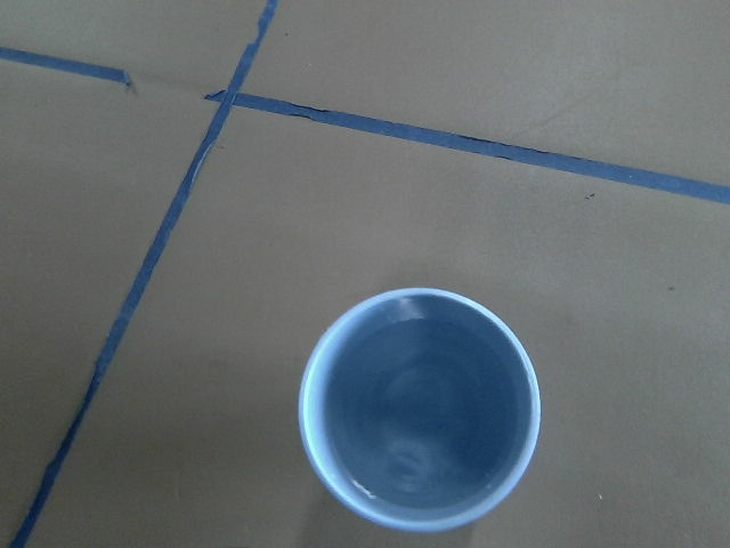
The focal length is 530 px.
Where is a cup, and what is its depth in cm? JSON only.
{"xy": [419, 396], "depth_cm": 25.9}
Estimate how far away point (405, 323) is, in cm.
20.7
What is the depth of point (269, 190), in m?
0.331
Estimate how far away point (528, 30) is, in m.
0.336
